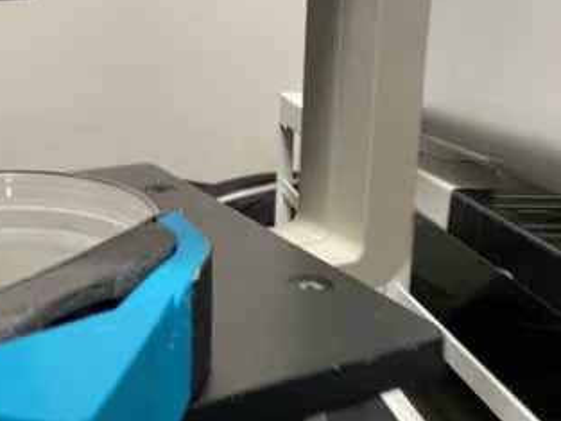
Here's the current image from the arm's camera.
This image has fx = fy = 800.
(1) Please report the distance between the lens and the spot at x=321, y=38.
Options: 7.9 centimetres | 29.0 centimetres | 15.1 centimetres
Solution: 29.0 centimetres
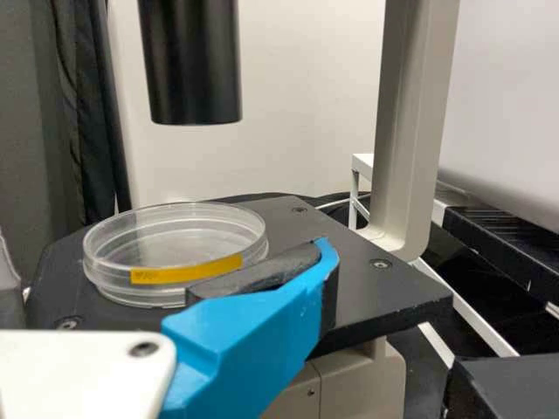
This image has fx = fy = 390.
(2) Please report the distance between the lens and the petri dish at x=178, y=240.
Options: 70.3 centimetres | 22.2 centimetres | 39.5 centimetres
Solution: 22.2 centimetres
